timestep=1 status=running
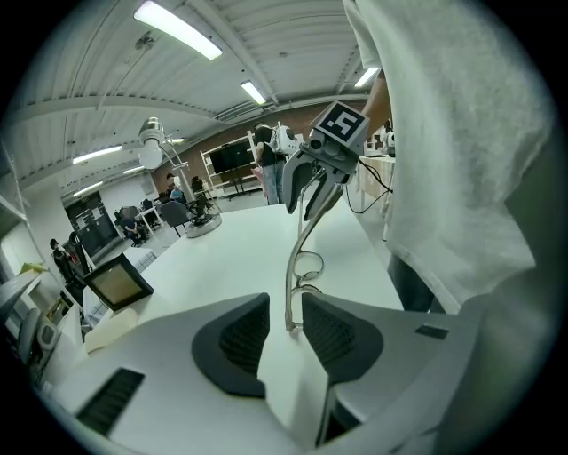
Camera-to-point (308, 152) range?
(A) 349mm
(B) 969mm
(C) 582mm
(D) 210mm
D

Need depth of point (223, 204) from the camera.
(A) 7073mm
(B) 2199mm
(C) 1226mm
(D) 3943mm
D

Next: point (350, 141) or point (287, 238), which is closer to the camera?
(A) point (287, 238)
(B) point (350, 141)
B

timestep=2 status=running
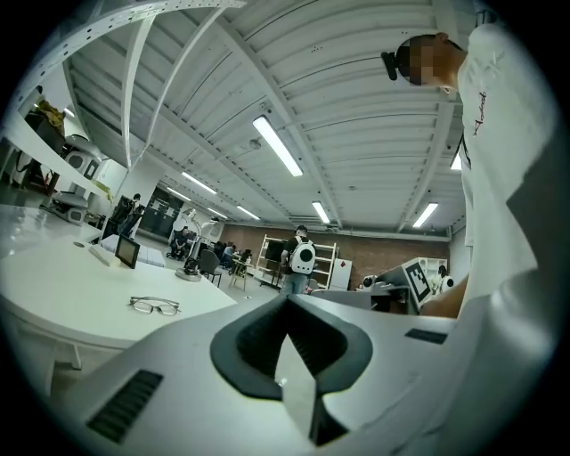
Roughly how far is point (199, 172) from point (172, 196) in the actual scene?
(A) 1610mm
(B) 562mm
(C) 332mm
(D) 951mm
A

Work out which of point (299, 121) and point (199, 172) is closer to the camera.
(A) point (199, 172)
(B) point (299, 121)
B

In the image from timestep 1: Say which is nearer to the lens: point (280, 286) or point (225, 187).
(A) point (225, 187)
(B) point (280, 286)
B

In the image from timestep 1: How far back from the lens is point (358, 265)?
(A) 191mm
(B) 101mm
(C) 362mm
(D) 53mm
A

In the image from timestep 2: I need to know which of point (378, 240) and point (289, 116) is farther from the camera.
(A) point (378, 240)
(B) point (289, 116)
A

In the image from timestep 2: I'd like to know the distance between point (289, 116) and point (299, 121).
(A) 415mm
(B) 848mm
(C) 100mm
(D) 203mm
D

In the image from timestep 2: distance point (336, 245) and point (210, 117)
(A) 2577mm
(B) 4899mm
B

